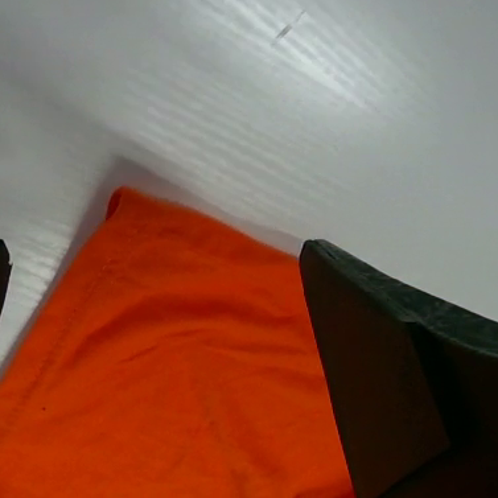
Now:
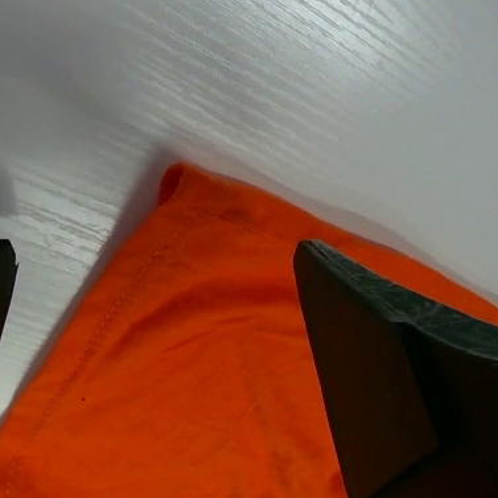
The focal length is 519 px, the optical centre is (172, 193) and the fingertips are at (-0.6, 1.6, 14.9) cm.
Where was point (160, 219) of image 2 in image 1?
[105, 236]
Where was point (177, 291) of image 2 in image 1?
[127, 304]
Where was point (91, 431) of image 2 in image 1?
[53, 442]
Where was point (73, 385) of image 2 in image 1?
[33, 394]
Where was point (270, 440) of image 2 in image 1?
[226, 456]
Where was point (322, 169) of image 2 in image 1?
[251, 193]
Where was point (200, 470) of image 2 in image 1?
[160, 486]
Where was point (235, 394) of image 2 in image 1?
[190, 408]
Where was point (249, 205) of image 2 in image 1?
[184, 224]
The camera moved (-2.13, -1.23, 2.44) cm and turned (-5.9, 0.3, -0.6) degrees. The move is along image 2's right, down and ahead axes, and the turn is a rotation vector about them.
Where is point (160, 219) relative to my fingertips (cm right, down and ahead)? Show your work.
Same point in image 1: (105, 236)
Lens distortion: small
Corrected for the turn = (105, 236) rotated by (5.9, -0.3, 0.6) degrees = (102, 182)
Parallax in x = 102 − 160 = -58 px
Pixels from centre = 102 − 172 = -70 px
Depth = (focal length × move right − pixels from centre × move ahead) / parallax = (519 × (-2.13) − (-70) × 2.44) / (-58) = (-1105.47 − (-170.8)) / (-58) = -934.67 / (-58) = 16.1 cm
Right of the camera = (x − centre x) × depth / focal length = (160 − 172) × 16.1 / 519 = -0.4 cm
Down from the camera = (y − centre y) × depth / focal length = (219 − 193) × 16.1 / 519 = 0.8 cm
Offset = (right, down, depth) − fingertips = (-0.4, 0.8, 16.1) − (-0.6, 1.6, 14.9) = (0.2, -0.8, 1.2) cm
Between the fingers? maybe
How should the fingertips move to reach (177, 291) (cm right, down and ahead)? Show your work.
Same point in image 1: (127, 304)
Lens distortion: small
Corrected for the turn = (127, 304) rotated by (5.9, -0.3, 0.6) degrees = (124, 249)
Parallax in x = 124 − 177 = -53 px
Pixels from centre = 124 − 172 = -48 px
Depth = (focal length × move right − pixels from centre × move ahead) / parallax = (519 × (-2.13) − (-48) × 2.44) / (-53) = (-1105.47 − (-117.12)) / (-53) = -988.35 / (-53) = 18.6 cm
Right of the camera = (x − centre x) × depth / focal length = (177 − 172) × 18.6 / 519 = 0.2 cm
Down from the camera = (y − centre y) × depth / focal length = (291 − 193) × 18.6 / 519 = 3.5 cm
Offset = (right, down, depth) − fingertips = (0.2, 3.5, 18.6) − (-0.6, 1.6, 14.9) = (0.8, 1.9, 3.7) cm
Between the fingers? no
